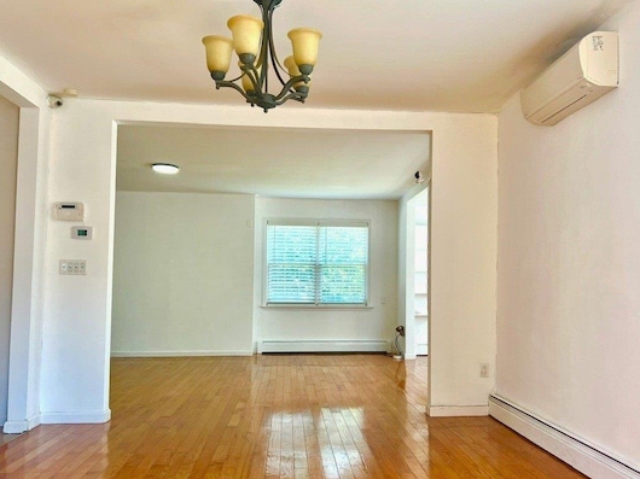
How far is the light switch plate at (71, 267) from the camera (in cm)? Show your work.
Endpoints: (58, 268), (86, 267)
Real span ≈ 21.7 cm
Span in pixels = √((86 − 58)² + (268 − 267)²) = 28 px
Focal length ≈ 460 px
Depth = focal length × real span ÷ span in pixels = 460 × 21.7 ÷ 28 = 356.5 cm
